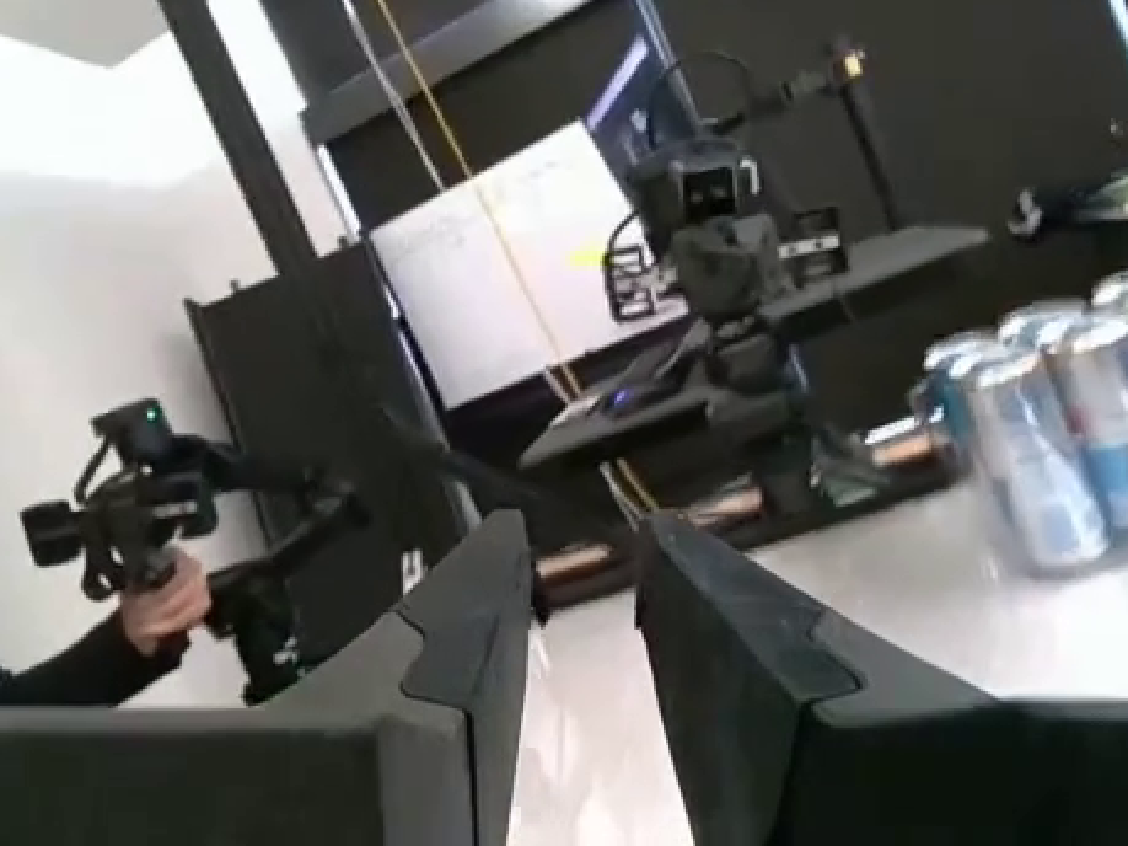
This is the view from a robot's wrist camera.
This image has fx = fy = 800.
**How long do you think the silver-topped can at [1028, 463] is? (Unit: cm) Just the number.**
13.8

